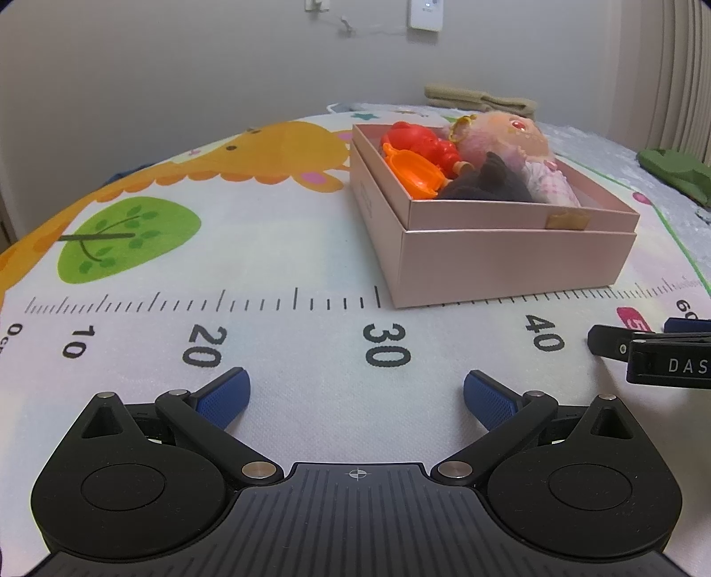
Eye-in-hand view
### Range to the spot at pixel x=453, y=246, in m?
0.168m.

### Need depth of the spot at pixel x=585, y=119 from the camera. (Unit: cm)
119.2cm.

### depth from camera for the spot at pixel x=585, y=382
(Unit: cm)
14.9cm.

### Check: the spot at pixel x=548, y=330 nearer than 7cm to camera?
No.

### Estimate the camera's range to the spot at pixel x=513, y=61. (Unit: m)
1.017m.

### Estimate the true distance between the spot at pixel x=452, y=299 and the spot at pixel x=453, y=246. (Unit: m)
0.038m.

